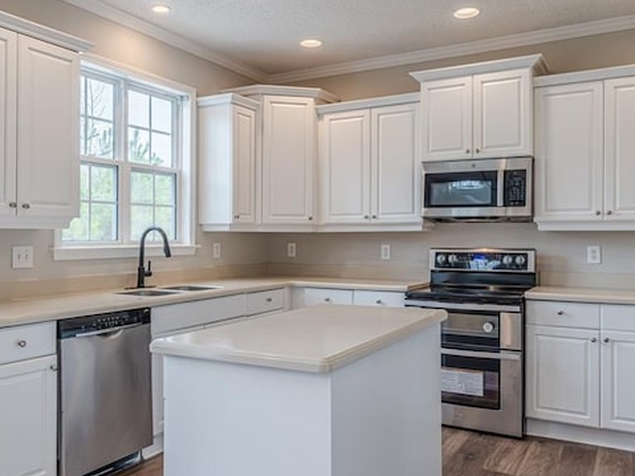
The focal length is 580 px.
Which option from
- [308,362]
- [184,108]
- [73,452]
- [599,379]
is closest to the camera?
[308,362]

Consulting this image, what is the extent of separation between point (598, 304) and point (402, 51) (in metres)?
2.35

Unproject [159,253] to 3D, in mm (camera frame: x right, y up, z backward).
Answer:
(-1089, -110, -3965)

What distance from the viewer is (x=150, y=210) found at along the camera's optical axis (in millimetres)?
4039

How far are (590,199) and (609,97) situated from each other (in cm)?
63

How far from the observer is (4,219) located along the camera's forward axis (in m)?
2.66

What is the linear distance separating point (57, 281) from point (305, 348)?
6.95ft

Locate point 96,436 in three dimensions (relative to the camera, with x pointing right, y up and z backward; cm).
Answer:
(-107, -96, -276)

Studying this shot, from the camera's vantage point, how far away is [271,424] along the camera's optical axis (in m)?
1.65

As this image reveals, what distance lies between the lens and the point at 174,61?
4138 millimetres

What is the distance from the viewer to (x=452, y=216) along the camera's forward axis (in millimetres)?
4039

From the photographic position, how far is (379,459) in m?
1.90

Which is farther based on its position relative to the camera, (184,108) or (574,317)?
(184,108)

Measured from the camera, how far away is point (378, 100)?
4401mm

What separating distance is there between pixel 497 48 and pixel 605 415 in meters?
2.60

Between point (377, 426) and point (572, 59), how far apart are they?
3.28 meters

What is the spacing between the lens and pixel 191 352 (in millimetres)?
1728

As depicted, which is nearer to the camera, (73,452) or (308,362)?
(308,362)

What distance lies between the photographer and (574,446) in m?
3.47

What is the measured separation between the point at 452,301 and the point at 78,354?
7.39 feet

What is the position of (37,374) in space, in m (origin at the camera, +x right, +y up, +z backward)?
(-1.22, -0.60, -2.49)

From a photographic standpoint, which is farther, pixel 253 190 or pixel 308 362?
pixel 253 190

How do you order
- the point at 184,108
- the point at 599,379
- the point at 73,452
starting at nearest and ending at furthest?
the point at 73,452, the point at 599,379, the point at 184,108
